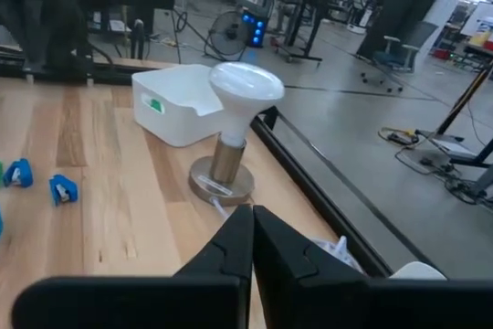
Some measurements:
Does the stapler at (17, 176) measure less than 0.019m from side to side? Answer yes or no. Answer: no
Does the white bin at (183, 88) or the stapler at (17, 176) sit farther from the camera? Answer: the white bin
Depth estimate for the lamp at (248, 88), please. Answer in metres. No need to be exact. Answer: 0.33m from the camera.
